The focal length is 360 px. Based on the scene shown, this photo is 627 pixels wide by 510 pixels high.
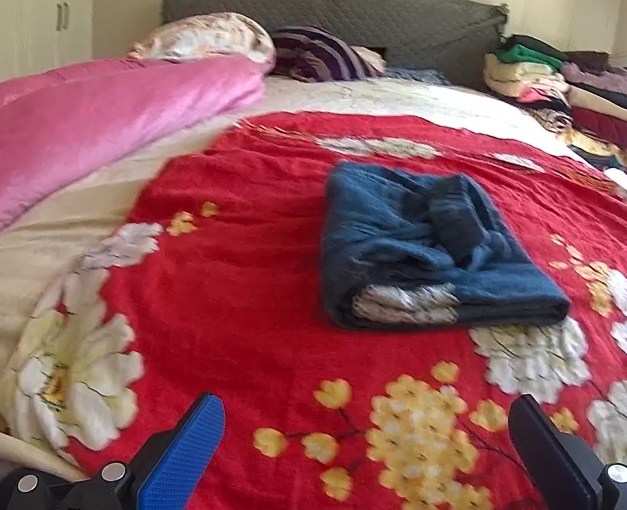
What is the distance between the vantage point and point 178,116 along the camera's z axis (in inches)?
27.30

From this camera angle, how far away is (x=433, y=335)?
8.76 inches

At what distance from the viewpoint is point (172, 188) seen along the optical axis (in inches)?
15.03

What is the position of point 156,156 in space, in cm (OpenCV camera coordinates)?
(-28.6, -18.1, 58.0)

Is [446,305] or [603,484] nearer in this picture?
[603,484]

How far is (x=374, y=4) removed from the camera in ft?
5.603

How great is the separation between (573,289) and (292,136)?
1.617 ft

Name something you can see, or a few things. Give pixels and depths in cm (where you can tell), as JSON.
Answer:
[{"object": "pink quilt", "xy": [59, 133]}, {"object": "pants", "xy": [428, 255], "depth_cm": 21.2}]

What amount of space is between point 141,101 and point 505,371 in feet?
2.432

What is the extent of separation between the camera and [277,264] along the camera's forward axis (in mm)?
286

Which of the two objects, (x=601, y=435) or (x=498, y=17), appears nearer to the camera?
(x=601, y=435)

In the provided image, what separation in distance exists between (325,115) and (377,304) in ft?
1.992

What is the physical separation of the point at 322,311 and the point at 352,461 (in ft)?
0.345

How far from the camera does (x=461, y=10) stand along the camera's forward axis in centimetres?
163.7

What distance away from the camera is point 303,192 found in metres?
0.388

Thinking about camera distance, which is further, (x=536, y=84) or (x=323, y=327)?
(x=536, y=84)

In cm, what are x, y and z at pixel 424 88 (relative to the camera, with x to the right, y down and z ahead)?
(46.7, -76.2, 141.6)

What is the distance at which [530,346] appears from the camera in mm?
213
